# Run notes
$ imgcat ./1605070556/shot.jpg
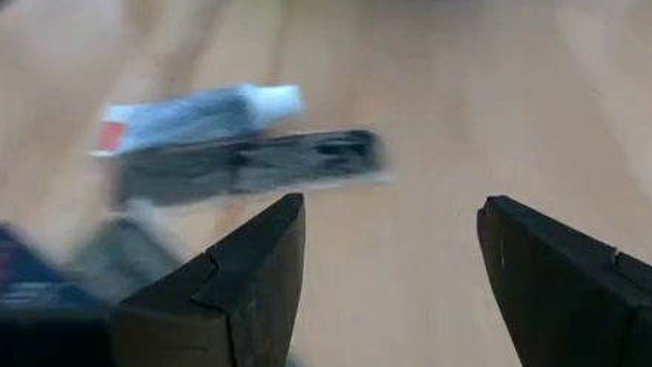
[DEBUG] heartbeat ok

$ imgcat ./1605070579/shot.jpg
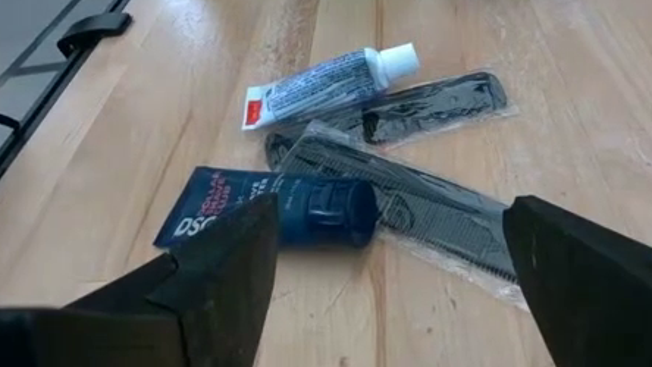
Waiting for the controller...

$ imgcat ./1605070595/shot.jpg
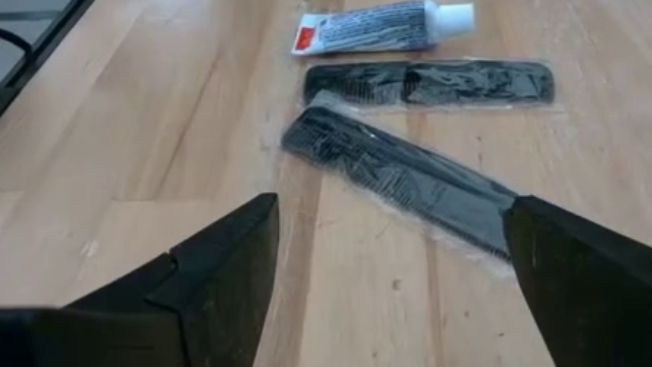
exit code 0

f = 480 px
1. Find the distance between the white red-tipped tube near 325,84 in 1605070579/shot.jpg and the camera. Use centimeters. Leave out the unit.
25.2
